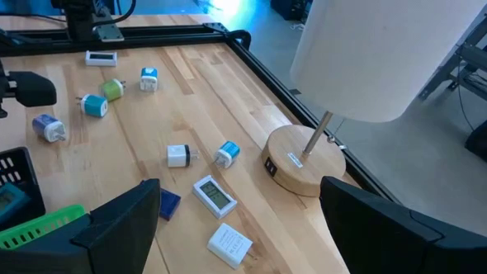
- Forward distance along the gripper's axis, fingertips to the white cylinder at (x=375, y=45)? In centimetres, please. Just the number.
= 18.1
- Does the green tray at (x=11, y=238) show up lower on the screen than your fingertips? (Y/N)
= Y
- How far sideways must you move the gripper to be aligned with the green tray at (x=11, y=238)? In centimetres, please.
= left 22.4
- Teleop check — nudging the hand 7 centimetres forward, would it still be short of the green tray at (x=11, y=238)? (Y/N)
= Y
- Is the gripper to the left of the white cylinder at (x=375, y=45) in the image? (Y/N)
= Y
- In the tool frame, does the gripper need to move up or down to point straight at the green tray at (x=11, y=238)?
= down
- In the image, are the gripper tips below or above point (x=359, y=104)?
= below
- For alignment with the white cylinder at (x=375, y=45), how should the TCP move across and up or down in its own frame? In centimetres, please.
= right 13.8, then up 5.7
